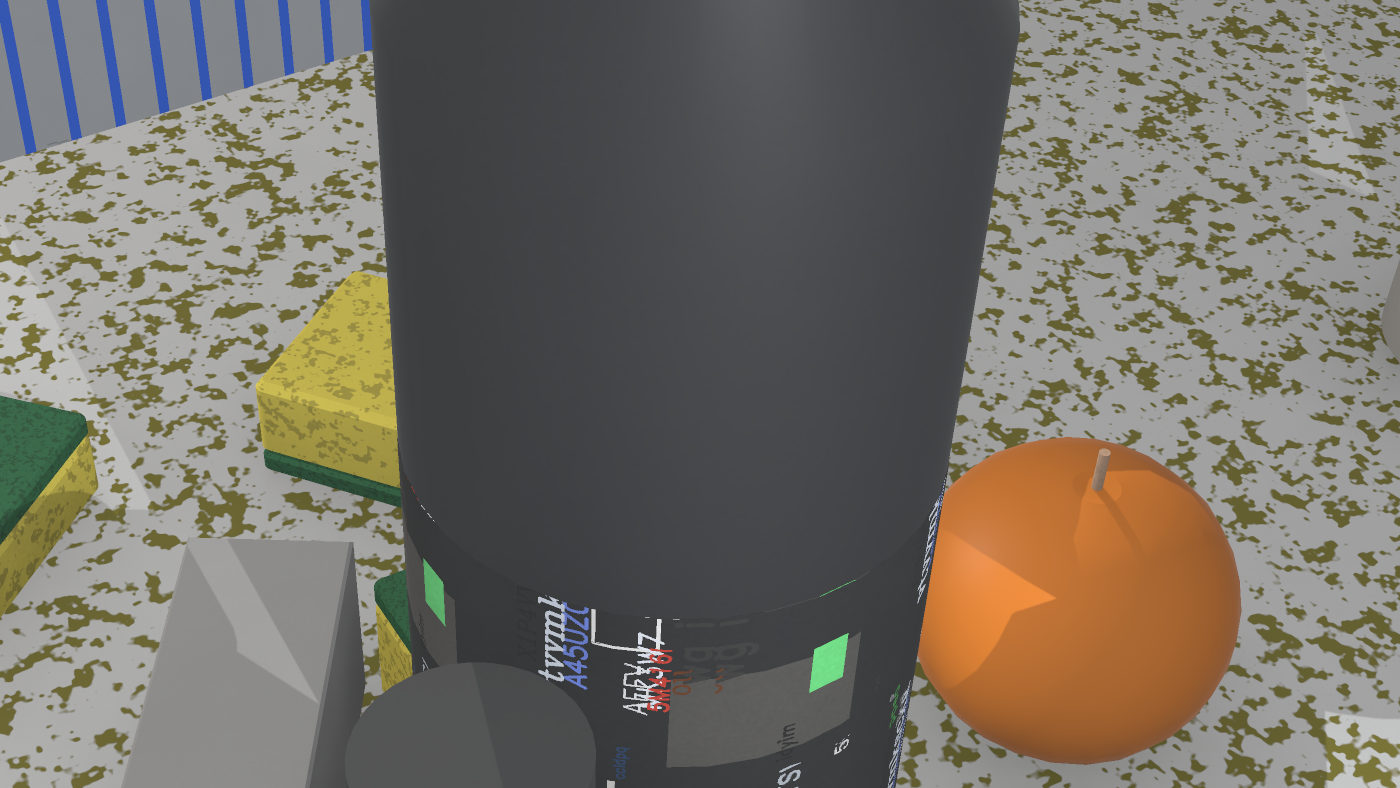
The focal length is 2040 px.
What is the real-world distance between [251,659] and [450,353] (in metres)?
0.170

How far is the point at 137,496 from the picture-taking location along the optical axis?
0.532m

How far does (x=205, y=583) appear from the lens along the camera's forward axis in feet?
1.451

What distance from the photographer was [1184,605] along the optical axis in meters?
0.437

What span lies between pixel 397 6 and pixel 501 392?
0.173 ft

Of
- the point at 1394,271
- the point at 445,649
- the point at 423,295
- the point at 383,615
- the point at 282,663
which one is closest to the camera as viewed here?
the point at 423,295

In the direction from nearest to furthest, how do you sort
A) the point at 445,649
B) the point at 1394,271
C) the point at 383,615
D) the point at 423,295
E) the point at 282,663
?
the point at 423,295
the point at 445,649
the point at 282,663
the point at 383,615
the point at 1394,271

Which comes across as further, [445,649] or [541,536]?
[445,649]

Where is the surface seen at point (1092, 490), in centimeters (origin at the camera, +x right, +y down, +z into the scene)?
(8.6, 2.1, 44.6)

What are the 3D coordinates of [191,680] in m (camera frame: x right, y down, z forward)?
(-0.105, 0.059, 0.421)

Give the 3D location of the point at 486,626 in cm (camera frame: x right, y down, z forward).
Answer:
(-3.2, 3.5, 30.8)

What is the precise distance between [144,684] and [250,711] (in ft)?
0.258

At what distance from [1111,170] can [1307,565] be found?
186 mm

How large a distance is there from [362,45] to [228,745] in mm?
477

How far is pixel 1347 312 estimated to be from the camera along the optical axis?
2.029ft

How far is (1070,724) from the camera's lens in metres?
0.441

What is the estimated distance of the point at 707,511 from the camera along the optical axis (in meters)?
0.280

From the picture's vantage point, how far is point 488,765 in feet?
0.800

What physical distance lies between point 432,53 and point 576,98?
2.2 centimetres

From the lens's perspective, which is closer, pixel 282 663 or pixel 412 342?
pixel 412 342

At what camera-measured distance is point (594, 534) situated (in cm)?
28.4

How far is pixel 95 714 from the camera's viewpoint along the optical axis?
475 millimetres

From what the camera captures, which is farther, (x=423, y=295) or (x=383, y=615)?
(x=383, y=615)
